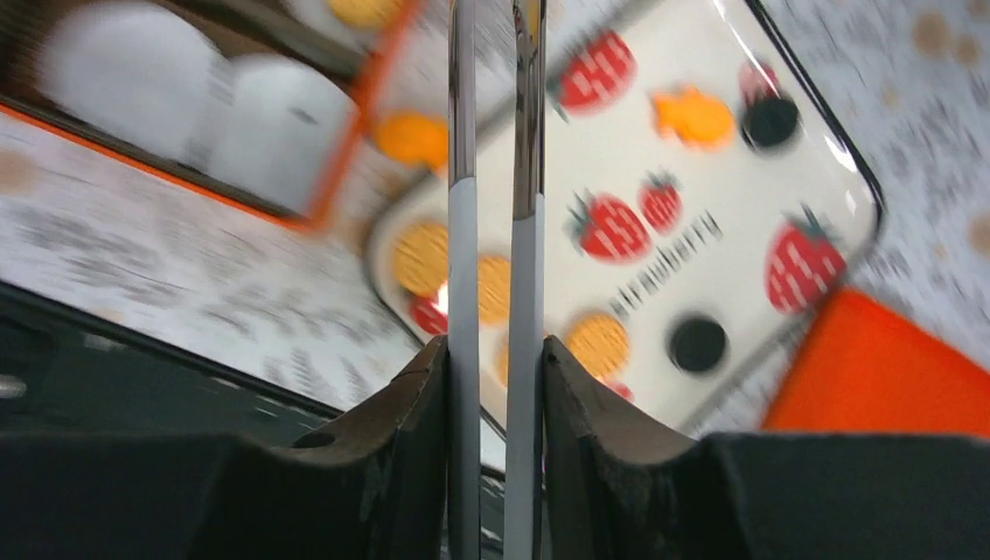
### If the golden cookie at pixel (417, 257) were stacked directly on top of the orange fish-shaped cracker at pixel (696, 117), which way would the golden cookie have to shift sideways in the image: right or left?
Right

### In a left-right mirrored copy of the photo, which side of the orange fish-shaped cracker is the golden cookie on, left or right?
Right

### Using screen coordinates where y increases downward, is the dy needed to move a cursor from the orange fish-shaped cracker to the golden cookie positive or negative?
Positive

